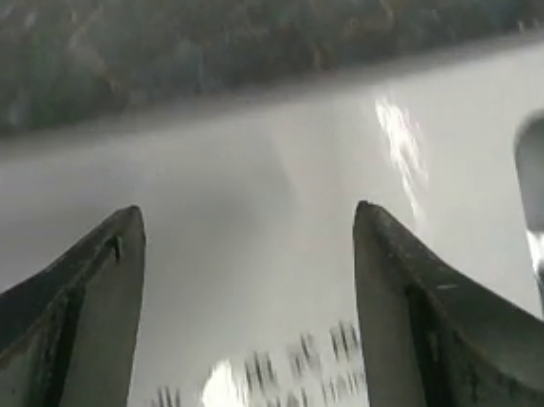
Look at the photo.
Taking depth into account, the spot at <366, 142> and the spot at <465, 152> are 2.8 cm apart.
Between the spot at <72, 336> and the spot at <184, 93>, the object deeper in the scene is the spot at <184, 93>.
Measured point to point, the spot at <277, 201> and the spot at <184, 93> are 6.9 cm apart.
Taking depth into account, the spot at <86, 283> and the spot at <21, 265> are 4.4 cm apart.
